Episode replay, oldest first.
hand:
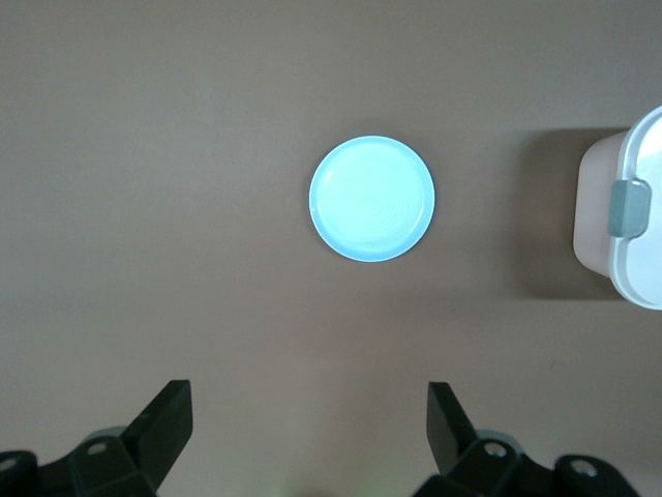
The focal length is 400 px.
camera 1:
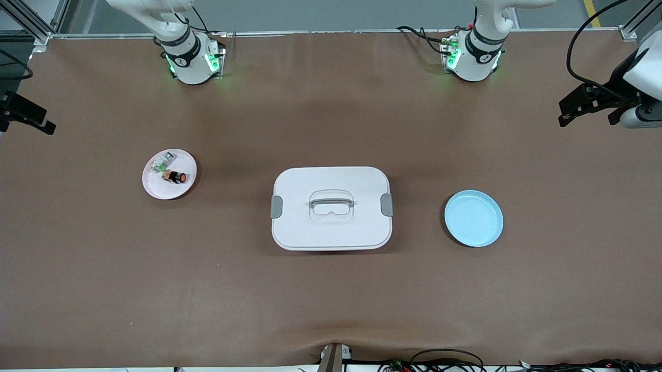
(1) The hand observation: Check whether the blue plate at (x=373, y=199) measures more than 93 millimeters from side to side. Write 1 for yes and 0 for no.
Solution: 1
